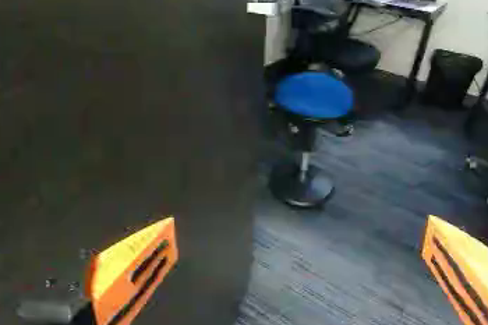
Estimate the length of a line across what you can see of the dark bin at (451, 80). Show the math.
Actual size ≈ 32.9 cm
Endpoints: (429, 75), (471, 85)
Size in the image = √((471 − 429)² + (85 − 75)²) = 43 px
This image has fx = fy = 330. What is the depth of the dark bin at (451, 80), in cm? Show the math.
Depth = focal length × actual size ÷ size in the image = 330 × 32.9 ÷ 43 = 252.5 cm
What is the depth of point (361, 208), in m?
1.635
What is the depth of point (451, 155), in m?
2.121
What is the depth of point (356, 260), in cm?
137.0
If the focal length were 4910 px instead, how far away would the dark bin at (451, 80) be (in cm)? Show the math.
Depth = focal length × actual size ÷ size in the image = 4910 × 32.9 ÷ 43 = 3756.7 cm
